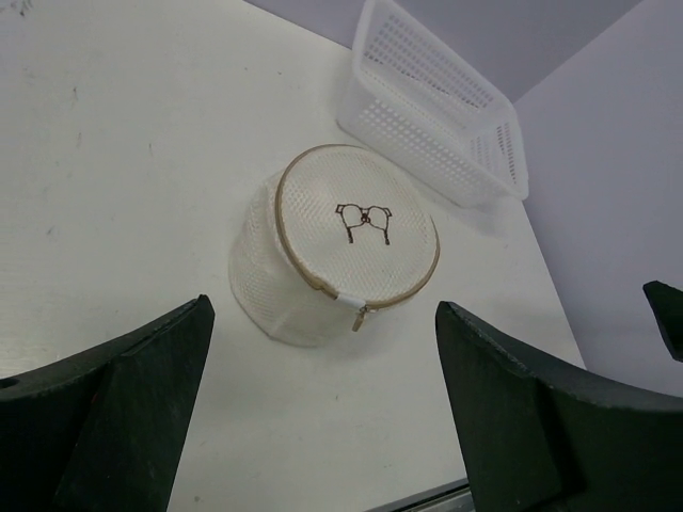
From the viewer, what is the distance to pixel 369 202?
1.283 feet

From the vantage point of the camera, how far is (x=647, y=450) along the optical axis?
0.050 metres

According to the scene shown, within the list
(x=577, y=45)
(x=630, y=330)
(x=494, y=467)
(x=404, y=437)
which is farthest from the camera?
(x=577, y=45)

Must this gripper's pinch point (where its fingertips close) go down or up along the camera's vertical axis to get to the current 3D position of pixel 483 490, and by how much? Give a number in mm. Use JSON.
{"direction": "down", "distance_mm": 40}

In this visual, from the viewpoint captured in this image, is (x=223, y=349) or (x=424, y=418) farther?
(x=424, y=418)

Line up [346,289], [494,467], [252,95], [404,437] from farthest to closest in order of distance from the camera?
1. [252,95]
2. [404,437]
3. [346,289]
4. [494,467]

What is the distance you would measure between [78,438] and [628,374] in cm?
87.2

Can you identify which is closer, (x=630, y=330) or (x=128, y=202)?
(x=128, y=202)

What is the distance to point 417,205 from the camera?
415mm

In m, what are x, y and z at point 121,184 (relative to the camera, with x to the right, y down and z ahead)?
(-0.212, -0.073, 0.403)

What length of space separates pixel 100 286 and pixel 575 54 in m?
0.956

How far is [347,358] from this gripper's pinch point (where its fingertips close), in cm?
33.2

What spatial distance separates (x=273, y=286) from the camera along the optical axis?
1.231 feet

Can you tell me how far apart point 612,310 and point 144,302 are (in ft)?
2.543

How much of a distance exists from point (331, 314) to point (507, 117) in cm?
59.4

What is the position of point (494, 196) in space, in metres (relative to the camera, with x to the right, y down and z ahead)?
(0.244, -0.098, 0.658)

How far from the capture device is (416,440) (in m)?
0.473

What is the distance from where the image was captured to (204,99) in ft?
1.657

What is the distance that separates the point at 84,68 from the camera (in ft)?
1.418

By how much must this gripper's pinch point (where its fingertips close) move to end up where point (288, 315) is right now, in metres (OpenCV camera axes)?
(-0.042, 0.035, 0.244)

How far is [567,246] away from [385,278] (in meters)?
0.626

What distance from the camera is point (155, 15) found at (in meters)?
0.517

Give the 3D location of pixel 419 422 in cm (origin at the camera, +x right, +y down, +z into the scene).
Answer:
(9.3, 19.1, 48.5)

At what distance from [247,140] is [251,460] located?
1.181 ft

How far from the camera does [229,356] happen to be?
1.292 ft

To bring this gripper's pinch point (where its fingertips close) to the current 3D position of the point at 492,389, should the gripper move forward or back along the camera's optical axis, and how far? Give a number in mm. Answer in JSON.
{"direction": "back", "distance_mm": 53}

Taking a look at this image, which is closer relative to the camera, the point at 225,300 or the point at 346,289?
the point at 346,289
